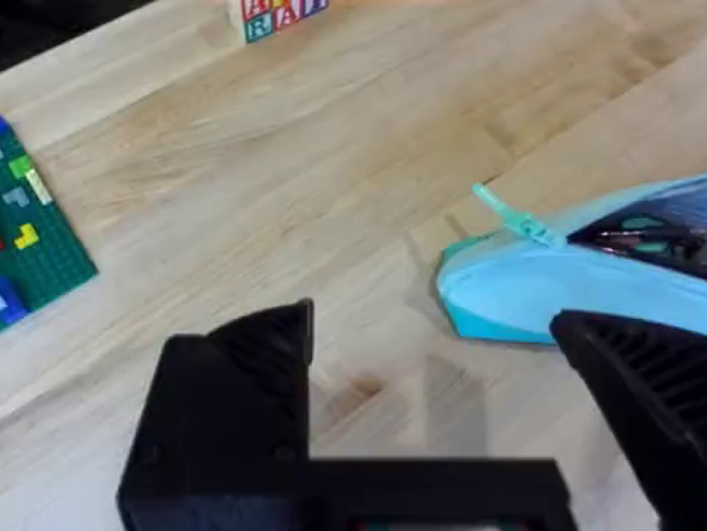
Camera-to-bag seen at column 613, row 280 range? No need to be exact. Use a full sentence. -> The distance from the camera to the bag seen at column 613, row 280 is 0.36 m.
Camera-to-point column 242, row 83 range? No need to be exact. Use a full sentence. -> The distance from the camera to point column 242, row 83 is 0.47 m.
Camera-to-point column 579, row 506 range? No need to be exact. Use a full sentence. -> The distance from the camera to point column 579, row 506 is 0.40 m.
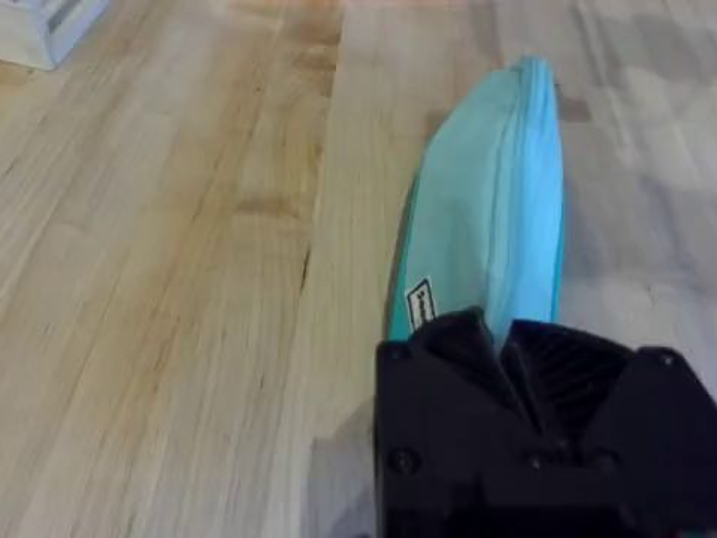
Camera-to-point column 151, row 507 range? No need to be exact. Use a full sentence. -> The distance from the camera to point column 151, row 507 is 0.22 m.
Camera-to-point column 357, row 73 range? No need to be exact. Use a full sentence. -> The distance from the camera to point column 357, row 73 is 0.41 m.
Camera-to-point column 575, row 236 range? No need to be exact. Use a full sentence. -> The distance from the camera to point column 575, row 236 is 0.35 m.
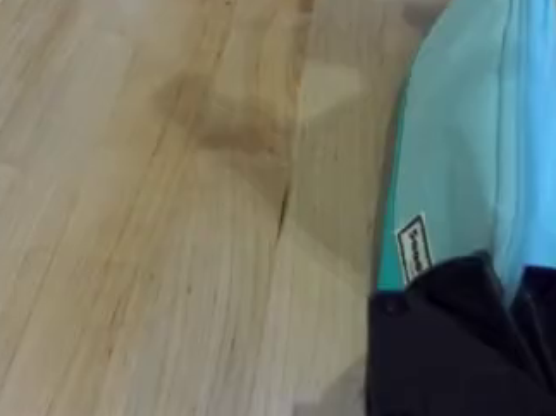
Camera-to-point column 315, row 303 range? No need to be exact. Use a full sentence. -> The distance from the camera to point column 315, row 303 is 0.27 m.
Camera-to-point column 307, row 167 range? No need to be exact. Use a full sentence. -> The distance from the camera to point column 307, row 167 is 0.32 m.
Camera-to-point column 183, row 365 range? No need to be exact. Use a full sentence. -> The distance from the camera to point column 183, row 365 is 0.26 m.
